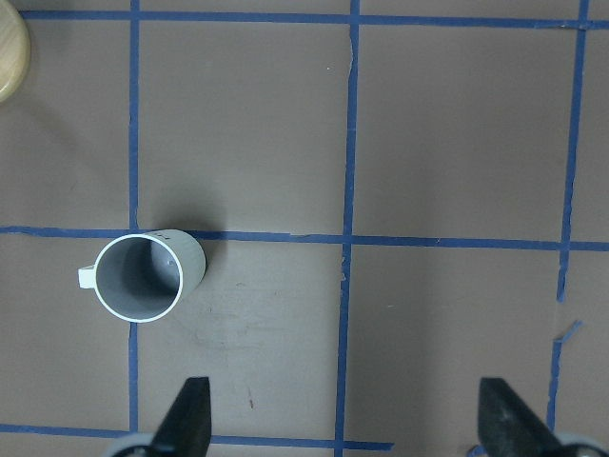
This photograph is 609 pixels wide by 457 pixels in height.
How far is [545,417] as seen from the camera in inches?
19.85

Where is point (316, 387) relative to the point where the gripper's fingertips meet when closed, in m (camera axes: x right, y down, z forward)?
(-0.002, 0.124, 0.349)

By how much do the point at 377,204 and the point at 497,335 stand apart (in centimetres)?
20.2

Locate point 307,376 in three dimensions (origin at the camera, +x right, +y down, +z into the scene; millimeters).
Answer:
(1, 168, 508)

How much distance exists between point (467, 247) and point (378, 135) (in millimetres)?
159

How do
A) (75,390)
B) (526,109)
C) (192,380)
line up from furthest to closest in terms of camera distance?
(75,390) > (526,109) > (192,380)

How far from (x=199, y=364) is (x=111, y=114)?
0.982ft

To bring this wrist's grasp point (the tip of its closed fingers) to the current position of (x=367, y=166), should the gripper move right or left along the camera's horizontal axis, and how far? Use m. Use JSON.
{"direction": "right", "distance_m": 0.055}

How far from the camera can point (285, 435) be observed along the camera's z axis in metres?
0.514

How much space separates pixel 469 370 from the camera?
50.3 cm

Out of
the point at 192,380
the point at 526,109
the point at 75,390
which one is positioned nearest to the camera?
the point at 192,380

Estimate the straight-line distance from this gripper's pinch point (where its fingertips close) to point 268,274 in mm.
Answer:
345

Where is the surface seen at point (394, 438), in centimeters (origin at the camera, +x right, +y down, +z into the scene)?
(10.1, 24.1, 51.1)

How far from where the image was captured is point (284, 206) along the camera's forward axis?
0.495m

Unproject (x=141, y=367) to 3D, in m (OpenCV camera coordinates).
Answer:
(-0.193, 0.159, 0.513)

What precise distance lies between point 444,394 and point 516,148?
0.288 m

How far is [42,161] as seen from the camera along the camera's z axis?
1.634 feet

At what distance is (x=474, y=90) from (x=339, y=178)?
6.86 inches

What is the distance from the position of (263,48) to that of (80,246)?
0.997ft

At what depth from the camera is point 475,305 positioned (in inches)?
19.58

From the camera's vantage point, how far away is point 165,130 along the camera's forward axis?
492mm

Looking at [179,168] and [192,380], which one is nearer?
[192,380]

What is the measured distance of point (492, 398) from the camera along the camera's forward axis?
135mm

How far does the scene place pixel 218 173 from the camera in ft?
1.621

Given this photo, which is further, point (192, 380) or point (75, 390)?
point (75, 390)

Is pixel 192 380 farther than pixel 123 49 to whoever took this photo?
No

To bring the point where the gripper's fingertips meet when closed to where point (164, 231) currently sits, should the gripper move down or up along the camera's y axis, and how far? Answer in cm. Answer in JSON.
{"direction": "up", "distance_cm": 5.6}
